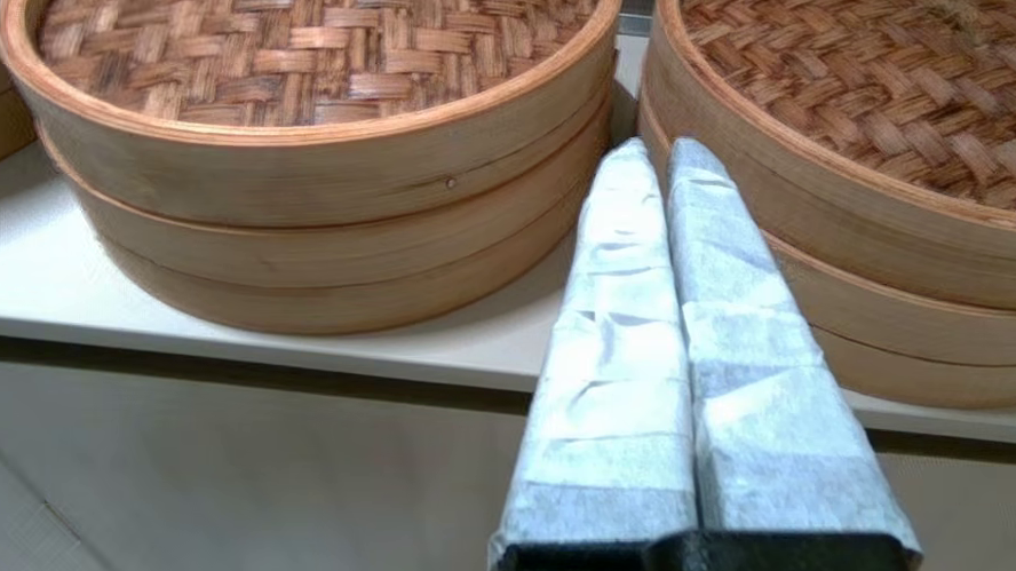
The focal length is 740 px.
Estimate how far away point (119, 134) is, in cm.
26.7
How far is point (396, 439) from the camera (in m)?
0.367
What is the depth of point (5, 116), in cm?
39.2
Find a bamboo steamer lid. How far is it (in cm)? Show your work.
Position in the image: (301, 41)
Opposite edges: (9, 67), (615, 22)
Size in the image = sqrt((615 - 9)^2 + (67 - 22)^2) = 608 px
Actual size ≈ 24.5 cm
Depth = focal length * actual size / size in the image = 740 * 24.5 / 608 = 29.8 cm
